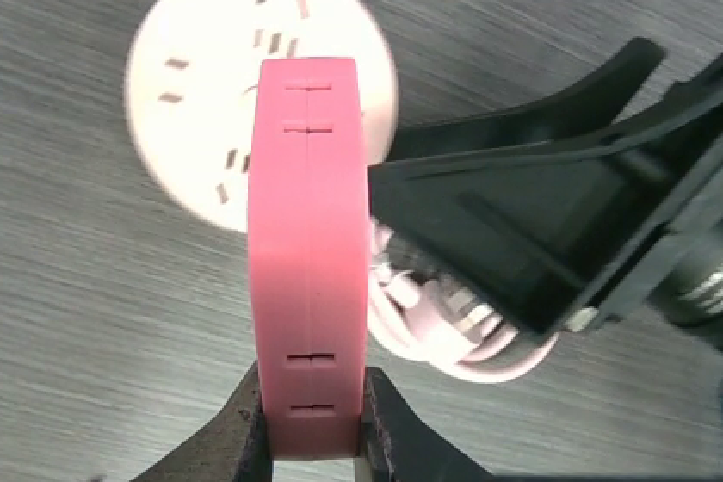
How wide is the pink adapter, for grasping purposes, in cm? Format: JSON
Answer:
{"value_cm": 1.7}
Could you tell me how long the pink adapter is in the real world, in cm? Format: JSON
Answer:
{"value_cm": 6.9}
